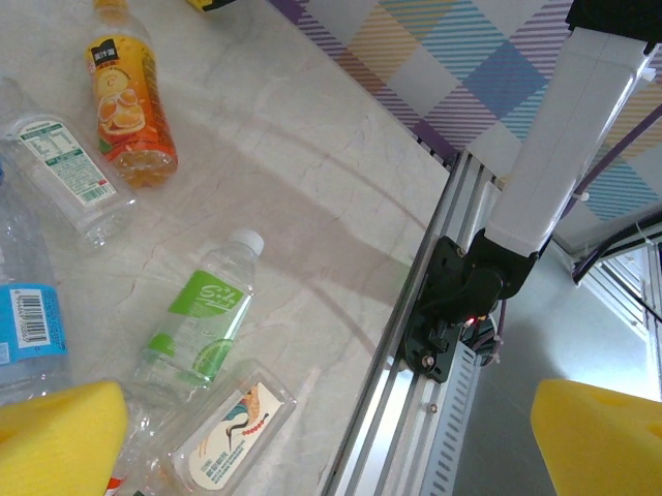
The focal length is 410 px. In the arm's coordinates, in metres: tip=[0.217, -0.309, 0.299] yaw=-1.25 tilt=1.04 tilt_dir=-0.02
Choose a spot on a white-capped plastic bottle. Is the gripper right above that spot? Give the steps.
White-capped plastic bottle: at (42, 144)
Where the gripper would land: (147, 448)
Error right in the image ≈ -0.120 m
Error up in the image ≈ 0.197 m
Image right, in the arm's axes = (cos(yaw), sin(yaw)) = (cos(-1.25), sin(-1.25)) = (0.315, -0.949)
Image up, in the arm's axes = (-sin(yaw), cos(yaw)) = (0.949, 0.315)
Move = error right × image right + error up × image up = -0.120 × (0.315, -0.949) + 0.197 × (0.949, 0.315) = (0.149, 0.176) m
Target = tip + move = (0.217, -0.309) + (0.149, 0.176) = (0.366, -0.133) m
Distance to move = √(0.149² + 0.176²) = 0.231 m
Lined up (within 0.02 m)? 0.231 ≥ 0.02, so no
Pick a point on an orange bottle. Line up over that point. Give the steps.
Orange bottle: at (134, 129)
Where the gripper would land: (147, 448)
Error right in the image ≈ -0.064 m
Error up in the image ≈ 0.235 m
Image right, in the arm's axes = (cos(yaw), sin(yaw)) = (cos(-1.25), sin(-1.25)) = (0.315, -0.949)
Image up, in the arm's axes = (-sin(yaw), cos(yaw)) = (0.949, 0.315)
Move = error right × image right + error up × image up = -0.064 × (0.315, -0.949) + 0.235 × (0.949, 0.315) = (0.203, 0.135) m
Target = tip + move = (0.217, -0.309) + (0.203, 0.135) = (0.420, -0.174) m
Distance to move = √(0.203² + 0.135²) = 0.244 m
Already lined up (within 0.02 m)? 0.244 ≥ 0.02, so no
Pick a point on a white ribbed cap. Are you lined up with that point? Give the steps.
White ribbed cap: at (244, 237)
Where the gripper would land: (147, 448)
Error right in the image ≈ 0.044 m
Error up in the image ≈ 0.172 m
Image right, in the arm's axes = (cos(yaw), sin(yaw)) = (cos(-1.25), sin(-1.25)) = (0.315, -0.949)
Image up, in the arm's axes = (-sin(yaw), cos(yaw)) = (0.949, 0.315)
Move = error right × image right + error up × image up = 0.044 × (0.315, -0.949) + 0.172 × (0.949, 0.315) = (0.177, 0.012) m
Target = tip + move = (0.217, -0.309) + (0.177, 0.012) = (0.394, -0.297) m
Distance to move = √(0.177² + 0.012²) = 0.177 m
Lined up (within 0.02 m)? 0.177 ≥ 0.02, so no
